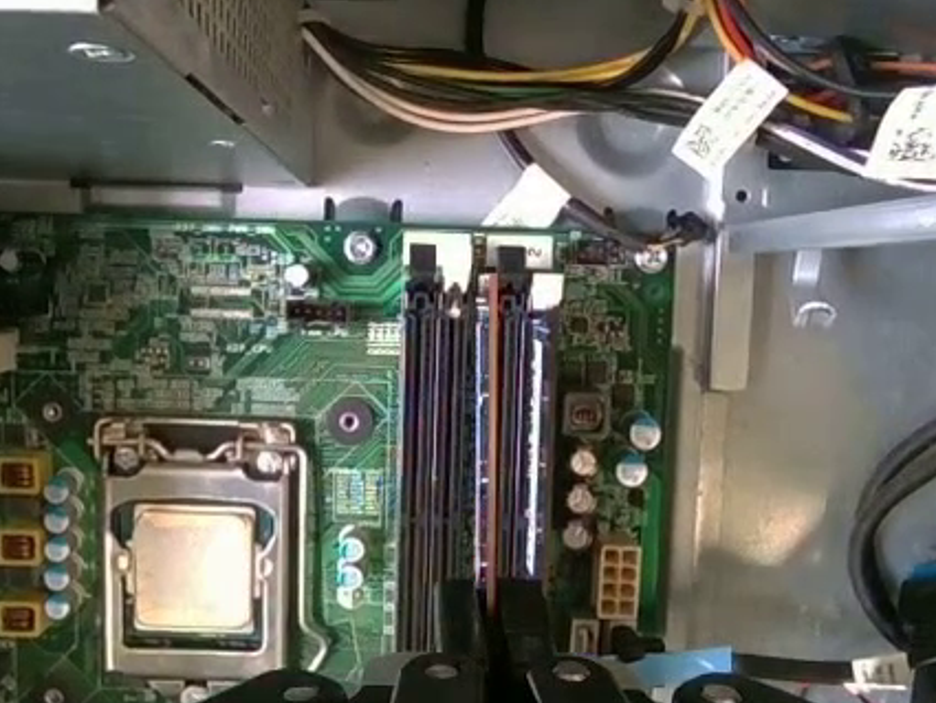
Q: How long would a straight line from the square metal processor socket seen at (190, 549) to the green motherboard seen at (73, 466) be? Use cm.
A: ~3.6 centimeters
Q: How much does the CPU socket seen at (205, 494) measure along its longest side? Use cm.
A: ~6.7 centimeters
Q: Looking at the square metal processor socket seen at (190, 549), how wide is it? Use cm.
A: ~3.0 centimeters
